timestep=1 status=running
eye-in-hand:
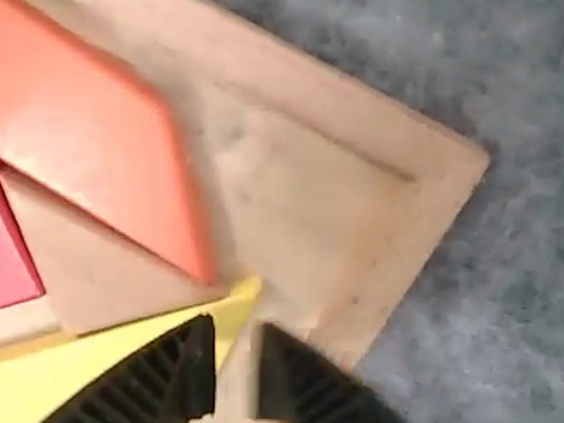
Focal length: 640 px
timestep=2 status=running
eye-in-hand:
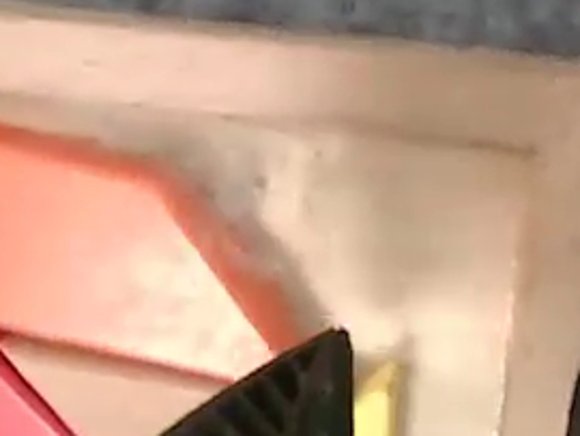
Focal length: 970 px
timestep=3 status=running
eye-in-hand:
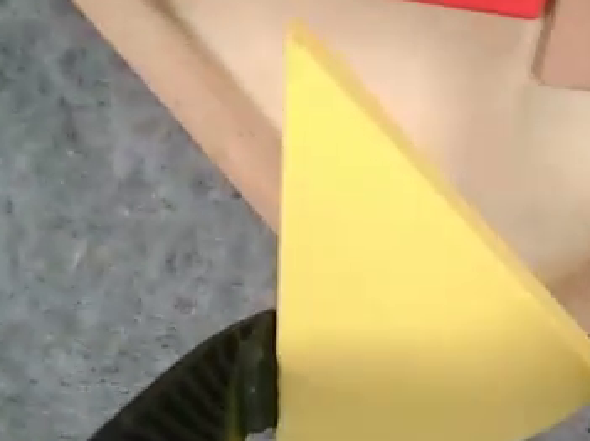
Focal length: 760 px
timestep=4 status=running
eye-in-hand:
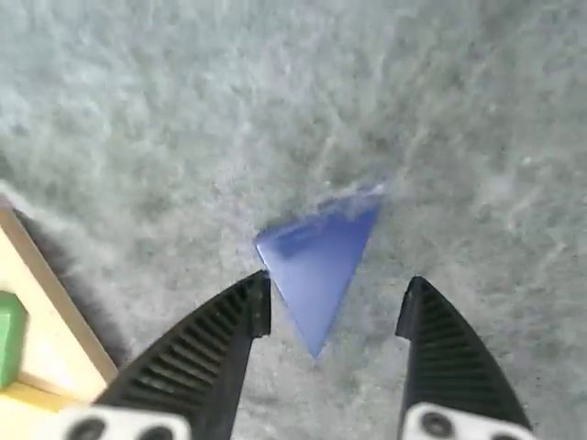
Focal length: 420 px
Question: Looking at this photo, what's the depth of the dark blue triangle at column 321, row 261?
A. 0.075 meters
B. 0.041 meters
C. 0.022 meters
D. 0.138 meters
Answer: D

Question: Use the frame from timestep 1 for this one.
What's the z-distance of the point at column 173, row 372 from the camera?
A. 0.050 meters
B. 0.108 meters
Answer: B

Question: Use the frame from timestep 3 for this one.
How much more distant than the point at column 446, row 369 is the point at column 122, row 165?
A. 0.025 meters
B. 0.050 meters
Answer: B

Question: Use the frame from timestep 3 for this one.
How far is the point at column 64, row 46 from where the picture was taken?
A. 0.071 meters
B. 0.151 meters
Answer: B

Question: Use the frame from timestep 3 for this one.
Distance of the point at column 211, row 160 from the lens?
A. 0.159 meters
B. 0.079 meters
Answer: A

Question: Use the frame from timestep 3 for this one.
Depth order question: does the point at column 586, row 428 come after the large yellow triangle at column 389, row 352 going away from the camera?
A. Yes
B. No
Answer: A

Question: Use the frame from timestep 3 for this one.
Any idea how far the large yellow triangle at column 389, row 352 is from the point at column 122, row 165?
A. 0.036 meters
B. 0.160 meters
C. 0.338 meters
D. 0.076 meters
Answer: D

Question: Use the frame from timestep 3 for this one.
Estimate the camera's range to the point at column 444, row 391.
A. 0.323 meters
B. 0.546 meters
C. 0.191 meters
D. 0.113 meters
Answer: D

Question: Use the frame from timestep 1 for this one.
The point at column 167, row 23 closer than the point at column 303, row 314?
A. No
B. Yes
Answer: B

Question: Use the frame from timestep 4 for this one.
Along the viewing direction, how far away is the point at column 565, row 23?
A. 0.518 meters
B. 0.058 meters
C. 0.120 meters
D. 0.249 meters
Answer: C

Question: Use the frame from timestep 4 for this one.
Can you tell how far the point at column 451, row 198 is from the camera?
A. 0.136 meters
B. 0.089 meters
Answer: A

